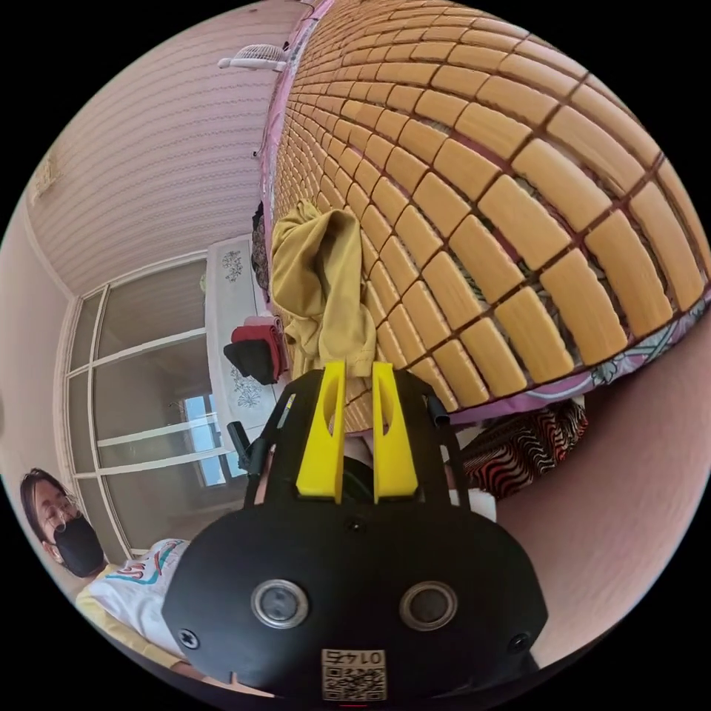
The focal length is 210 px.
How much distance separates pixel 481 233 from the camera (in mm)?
62

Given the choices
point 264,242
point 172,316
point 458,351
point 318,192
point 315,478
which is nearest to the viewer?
point 315,478

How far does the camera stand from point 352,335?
0.156 m

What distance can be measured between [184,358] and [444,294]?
176.9 centimetres

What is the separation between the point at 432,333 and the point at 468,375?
0.028m

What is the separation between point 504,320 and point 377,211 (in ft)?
0.344

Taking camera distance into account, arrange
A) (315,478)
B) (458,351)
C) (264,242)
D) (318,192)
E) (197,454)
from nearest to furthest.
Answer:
(315,478) < (458,351) < (318,192) < (264,242) < (197,454)

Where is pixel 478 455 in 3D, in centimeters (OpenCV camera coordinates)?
(20.4, 15.5, 29.4)

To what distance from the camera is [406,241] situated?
0.100 metres

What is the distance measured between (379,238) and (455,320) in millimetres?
76

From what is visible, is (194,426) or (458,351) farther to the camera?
(194,426)

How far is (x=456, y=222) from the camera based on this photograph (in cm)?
7.0

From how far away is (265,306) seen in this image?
1337mm

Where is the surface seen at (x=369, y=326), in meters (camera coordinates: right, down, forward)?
(0.009, -0.027, 0.154)

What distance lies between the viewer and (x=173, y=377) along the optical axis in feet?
3.939

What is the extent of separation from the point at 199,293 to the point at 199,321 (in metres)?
0.292

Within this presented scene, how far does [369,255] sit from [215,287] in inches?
65.62

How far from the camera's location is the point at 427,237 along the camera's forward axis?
0.284 feet

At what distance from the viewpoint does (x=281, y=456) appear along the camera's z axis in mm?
66

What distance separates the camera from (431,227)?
0.279 ft

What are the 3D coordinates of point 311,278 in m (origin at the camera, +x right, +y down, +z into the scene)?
(-0.039, -0.073, 0.169)

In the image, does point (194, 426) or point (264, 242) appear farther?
point (194, 426)

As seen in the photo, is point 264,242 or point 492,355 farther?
point 264,242
